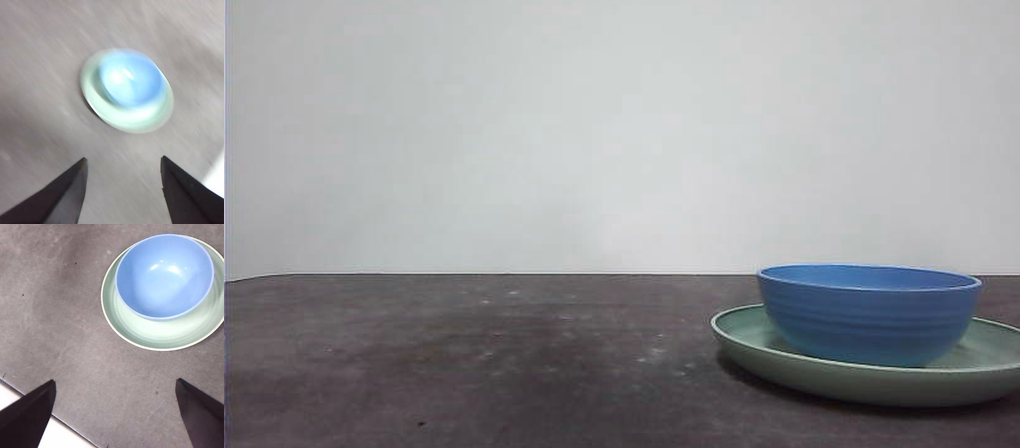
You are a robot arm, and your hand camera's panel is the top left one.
From the jaws, how far left or right is the plate near x=130, y=117?
=> That's 1.2 cm to the right.
Is the bowl near x=130, y=81 further left than the gripper is? Write 1 for yes and 0 for no.
=> 0
Checking: how far is the bowl near x=130, y=81 from my camera right now?
=> Its depth is about 49.3 cm.
Please estimate how far the plate near x=130, y=117 lies ahead of the gripper tips along its pointing axis.
=> Something like 31.6 cm.
